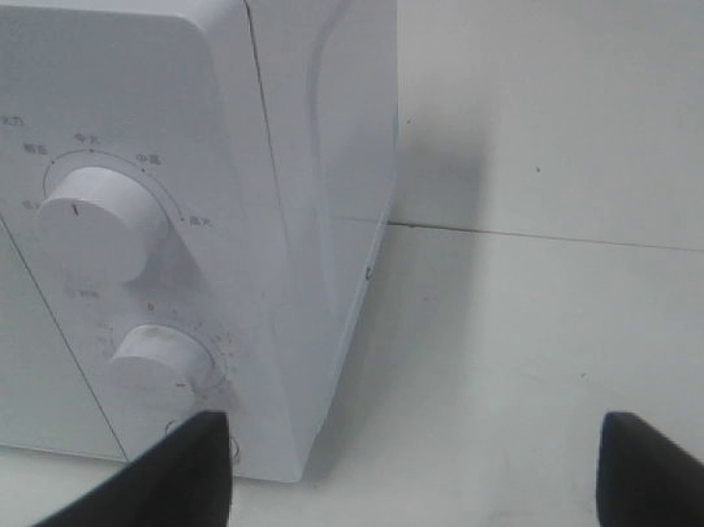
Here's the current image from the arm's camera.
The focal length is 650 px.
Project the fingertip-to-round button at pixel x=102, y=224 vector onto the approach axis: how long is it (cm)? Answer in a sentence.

The forward offset of the round button at pixel x=102, y=224 from the gripper's fingertips along the gripper's pointing direction is 10.2cm.

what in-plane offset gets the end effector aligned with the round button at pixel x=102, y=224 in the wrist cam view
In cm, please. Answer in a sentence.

The sideways and vertical offset from the gripper's axis to the round button at pixel x=102, y=224 is 9.8cm to the left and 1.7cm up.

